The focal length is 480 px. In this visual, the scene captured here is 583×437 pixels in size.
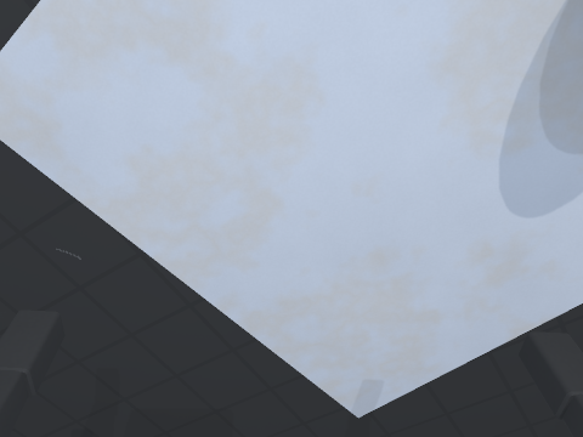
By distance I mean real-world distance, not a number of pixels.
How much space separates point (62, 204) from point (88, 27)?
60 millimetres

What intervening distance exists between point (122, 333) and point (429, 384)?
135 millimetres

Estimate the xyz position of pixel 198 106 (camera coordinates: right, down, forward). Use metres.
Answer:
(-0.028, -0.034, 0.144)

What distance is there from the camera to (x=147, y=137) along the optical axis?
14.8cm

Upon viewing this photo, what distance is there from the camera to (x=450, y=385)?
22.1 centimetres

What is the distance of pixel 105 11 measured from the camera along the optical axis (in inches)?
5.04

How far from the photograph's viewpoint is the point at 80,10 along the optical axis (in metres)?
0.13

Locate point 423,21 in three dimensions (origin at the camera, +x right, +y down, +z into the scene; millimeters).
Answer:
(36, -54, 136)

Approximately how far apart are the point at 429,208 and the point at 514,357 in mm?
90

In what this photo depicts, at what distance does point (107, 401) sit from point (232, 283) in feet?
0.30

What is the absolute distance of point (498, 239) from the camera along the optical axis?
0.585 feet

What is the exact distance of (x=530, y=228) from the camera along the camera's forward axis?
0.579ft

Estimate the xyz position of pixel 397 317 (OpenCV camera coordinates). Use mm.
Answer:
(42, 39, 196)

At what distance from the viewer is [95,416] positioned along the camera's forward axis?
221mm

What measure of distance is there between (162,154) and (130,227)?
3.1 centimetres

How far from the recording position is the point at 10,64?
13.3cm

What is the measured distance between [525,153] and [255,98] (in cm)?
8.8

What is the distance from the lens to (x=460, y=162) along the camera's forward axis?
0.526ft
